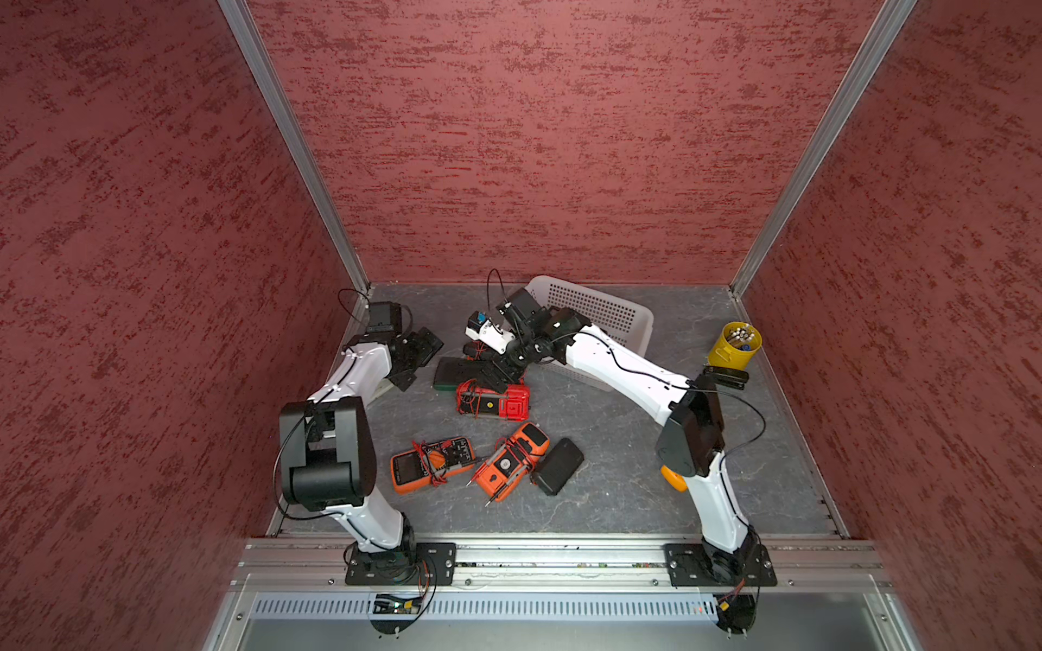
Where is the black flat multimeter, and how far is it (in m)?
(560, 463), 0.856 m
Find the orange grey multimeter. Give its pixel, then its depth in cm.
(419, 467), 82.9 cm
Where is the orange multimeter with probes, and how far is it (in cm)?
(512, 458), 84.5 cm
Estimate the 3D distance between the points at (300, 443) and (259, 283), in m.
0.490
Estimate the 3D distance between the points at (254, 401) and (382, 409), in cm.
26.5
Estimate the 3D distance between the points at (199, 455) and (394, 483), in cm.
32.8
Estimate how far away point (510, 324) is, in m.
0.699
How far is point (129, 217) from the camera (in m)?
0.546
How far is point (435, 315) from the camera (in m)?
1.167
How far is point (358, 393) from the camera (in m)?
0.533
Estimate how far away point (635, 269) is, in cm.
122.6
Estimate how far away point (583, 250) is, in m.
1.164
